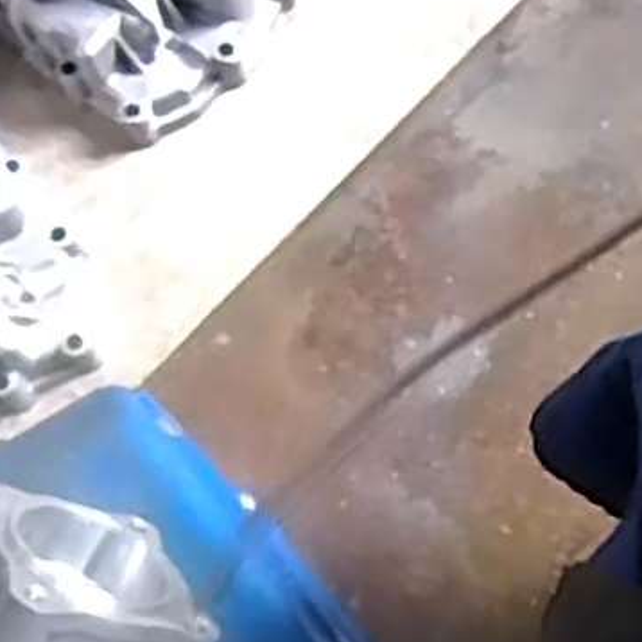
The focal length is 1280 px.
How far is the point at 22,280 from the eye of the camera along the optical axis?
886mm

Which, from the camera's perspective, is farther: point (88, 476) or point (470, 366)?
point (470, 366)

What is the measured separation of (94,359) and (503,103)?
352 mm

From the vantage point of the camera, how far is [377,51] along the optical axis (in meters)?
0.974

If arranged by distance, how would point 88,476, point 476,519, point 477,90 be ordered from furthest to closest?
point 477,90
point 476,519
point 88,476

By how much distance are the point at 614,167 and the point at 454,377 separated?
19.9 centimetres

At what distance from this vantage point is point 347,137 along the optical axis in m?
0.960

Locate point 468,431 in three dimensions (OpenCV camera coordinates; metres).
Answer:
(0.104, 0.078, 0.895)

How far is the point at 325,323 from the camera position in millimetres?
927

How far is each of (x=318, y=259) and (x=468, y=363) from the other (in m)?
0.135

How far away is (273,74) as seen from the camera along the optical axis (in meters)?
0.968

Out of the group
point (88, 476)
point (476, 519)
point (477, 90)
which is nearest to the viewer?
point (88, 476)

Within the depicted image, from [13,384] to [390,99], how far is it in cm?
34.1

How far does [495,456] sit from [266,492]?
0.163 meters

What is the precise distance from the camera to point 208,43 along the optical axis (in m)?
0.943

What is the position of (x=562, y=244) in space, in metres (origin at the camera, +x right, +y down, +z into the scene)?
(0.174, -0.055, 0.918)

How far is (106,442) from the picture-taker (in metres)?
0.679

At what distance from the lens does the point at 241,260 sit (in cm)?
94.3

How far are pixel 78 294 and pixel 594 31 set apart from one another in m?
0.427

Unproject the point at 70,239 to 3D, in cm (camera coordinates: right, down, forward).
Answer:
(-17.2, -5.6, 91.8)

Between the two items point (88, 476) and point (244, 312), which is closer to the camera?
point (88, 476)

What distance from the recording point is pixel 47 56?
937mm
